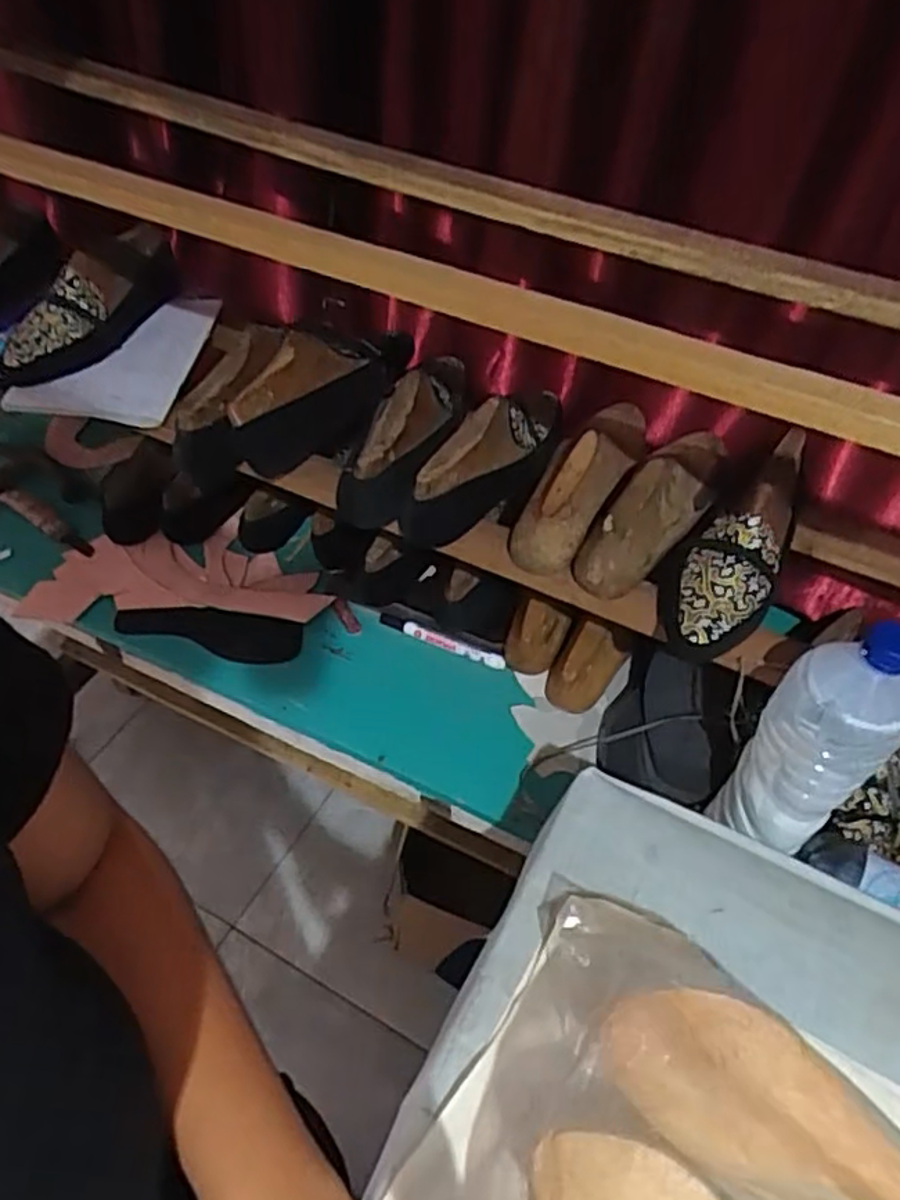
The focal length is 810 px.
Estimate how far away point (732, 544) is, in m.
0.645
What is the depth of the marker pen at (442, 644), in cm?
88.7
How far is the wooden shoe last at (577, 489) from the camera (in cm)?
73.4
